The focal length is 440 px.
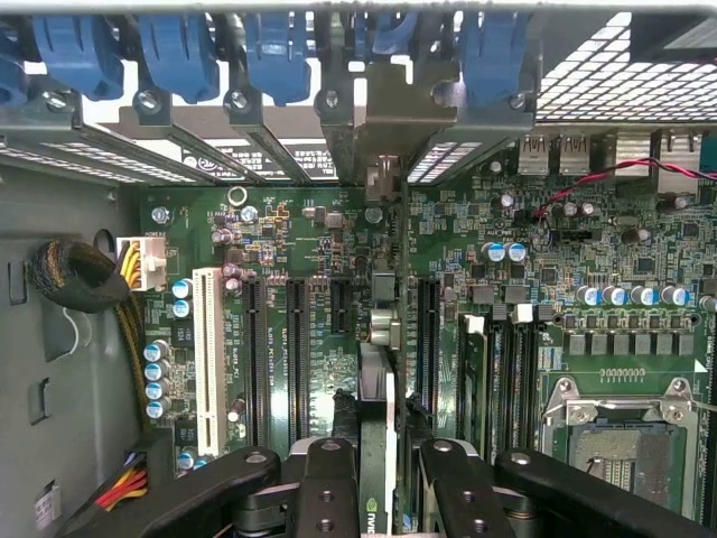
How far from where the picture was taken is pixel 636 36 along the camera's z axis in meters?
0.077

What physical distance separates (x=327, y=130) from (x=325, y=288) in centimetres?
11.2

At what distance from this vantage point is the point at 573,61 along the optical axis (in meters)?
0.109

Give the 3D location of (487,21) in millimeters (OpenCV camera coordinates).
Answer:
(24, -46, 79)

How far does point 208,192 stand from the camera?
20.6 cm

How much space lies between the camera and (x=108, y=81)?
8.8 cm

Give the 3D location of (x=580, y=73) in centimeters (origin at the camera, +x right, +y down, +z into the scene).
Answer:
(6.0, -5.4, 11.7)

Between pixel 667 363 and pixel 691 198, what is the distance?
7.9 cm

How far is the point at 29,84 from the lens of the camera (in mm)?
94

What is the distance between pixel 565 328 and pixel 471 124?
0.147m

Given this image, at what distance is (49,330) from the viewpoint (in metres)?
0.158

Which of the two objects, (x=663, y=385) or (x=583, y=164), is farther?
(x=663, y=385)

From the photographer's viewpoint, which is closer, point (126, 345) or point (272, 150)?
point (272, 150)

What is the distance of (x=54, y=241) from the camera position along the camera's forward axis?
0.152 m

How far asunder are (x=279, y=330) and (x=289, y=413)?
41 millimetres

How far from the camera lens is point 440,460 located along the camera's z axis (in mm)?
99

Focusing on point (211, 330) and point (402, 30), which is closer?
point (402, 30)

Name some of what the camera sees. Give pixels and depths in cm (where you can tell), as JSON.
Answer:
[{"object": "short black connector", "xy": [337, 304], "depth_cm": 20.6}, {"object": "square CPU socket", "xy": [622, 430], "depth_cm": 21.2}, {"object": "gpu", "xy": [381, 337]}, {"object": "green motherboard", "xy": [292, 224], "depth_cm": 20.7}]
